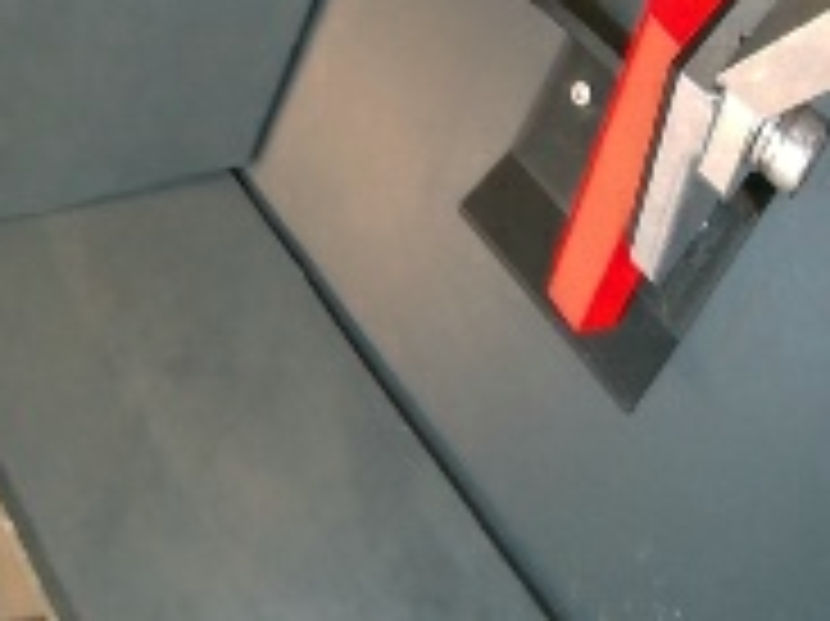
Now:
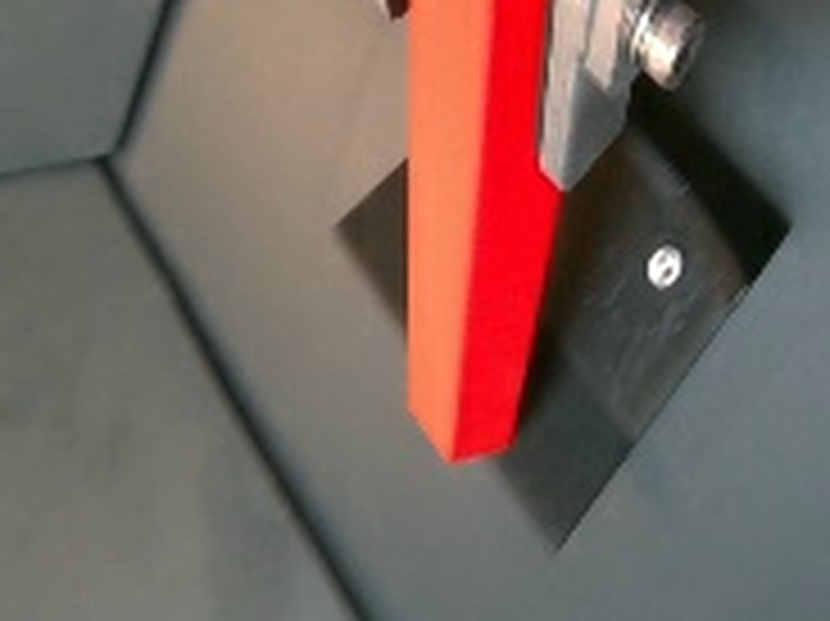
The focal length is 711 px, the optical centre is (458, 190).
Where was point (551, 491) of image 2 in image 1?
[624, 374]
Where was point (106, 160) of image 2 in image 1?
[238, 171]
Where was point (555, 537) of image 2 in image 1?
[626, 406]
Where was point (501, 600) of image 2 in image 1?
[579, 471]
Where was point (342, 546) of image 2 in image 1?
[450, 451]
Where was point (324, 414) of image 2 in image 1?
[434, 351]
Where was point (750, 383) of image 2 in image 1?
[756, 291]
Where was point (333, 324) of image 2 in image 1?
[442, 281]
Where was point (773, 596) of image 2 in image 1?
[775, 435]
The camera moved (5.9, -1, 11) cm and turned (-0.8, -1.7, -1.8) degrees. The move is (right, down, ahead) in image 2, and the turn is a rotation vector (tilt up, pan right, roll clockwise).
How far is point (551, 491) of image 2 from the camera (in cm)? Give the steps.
In image 1: (624, 374)
Lens distortion: small, but non-square pixels can throw off triangulation
Depth ~ 23.8 cm
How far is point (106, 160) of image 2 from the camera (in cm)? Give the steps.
In image 1: (238, 171)
Lens distortion: small
With the camera's turn undone = (238, 171) rotated by (0.8, 1.7, 1.8) degrees = (262, 155)
Disparity in x = 262 - 106 = 156 px
Pixels from centre = 262 - 458 = -196 px
Depth = (focal length * move right - pixels from centre * move ahead) / disparity = (711 * 5.9 - (-196) * 11) / 156 = (4194.9 - (-2156)) / 156 = 6350.9 / 156 = 40.7 cm
